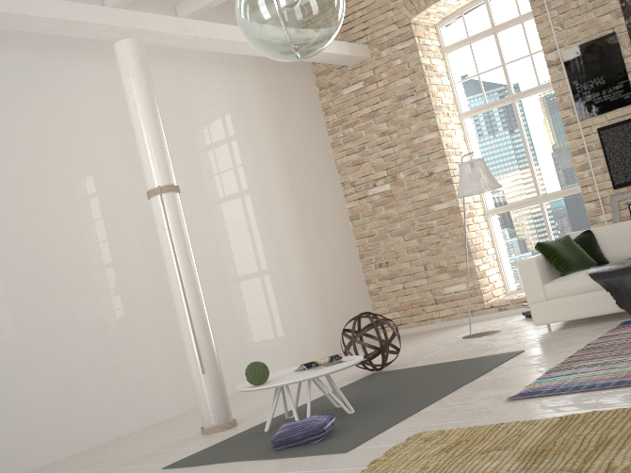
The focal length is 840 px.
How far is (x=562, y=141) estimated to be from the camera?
33.1ft

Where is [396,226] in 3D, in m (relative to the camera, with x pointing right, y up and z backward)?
(1.01, 0.13, -10.70)

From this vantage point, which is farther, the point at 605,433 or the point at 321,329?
the point at 321,329

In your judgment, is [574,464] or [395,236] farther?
[395,236]

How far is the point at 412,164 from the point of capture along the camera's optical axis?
34.4 ft

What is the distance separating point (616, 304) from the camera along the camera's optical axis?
7.15 metres

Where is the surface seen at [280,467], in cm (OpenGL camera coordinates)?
(-19, -125, -453)

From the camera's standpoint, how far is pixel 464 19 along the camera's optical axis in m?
10.6

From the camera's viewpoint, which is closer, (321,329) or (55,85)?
(55,85)

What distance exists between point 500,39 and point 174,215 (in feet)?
18.6

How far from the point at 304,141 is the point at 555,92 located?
3078mm

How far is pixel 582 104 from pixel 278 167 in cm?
349

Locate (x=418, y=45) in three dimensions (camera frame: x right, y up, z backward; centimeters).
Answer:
(125, 233, -1032)

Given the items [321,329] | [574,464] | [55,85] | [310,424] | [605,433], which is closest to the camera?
[574,464]

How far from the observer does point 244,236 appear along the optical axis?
933 cm

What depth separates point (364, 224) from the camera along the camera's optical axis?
433 inches

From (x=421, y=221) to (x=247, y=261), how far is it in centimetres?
244

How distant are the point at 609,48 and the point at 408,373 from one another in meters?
4.37

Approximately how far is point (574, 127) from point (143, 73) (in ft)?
16.5

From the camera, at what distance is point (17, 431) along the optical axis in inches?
259

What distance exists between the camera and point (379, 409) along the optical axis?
5581 mm

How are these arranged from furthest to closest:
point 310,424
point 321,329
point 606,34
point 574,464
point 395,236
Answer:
point 395,236, point 321,329, point 606,34, point 310,424, point 574,464

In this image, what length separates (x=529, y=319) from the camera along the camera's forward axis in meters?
8.93
